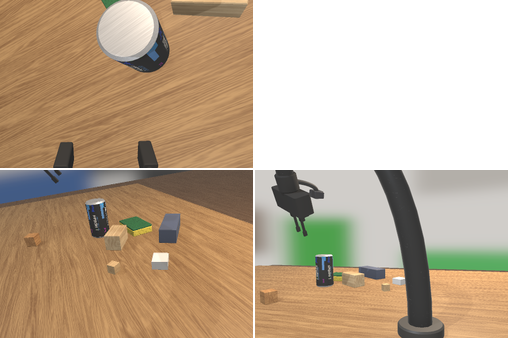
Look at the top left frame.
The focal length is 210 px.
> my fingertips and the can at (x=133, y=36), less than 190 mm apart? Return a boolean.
True
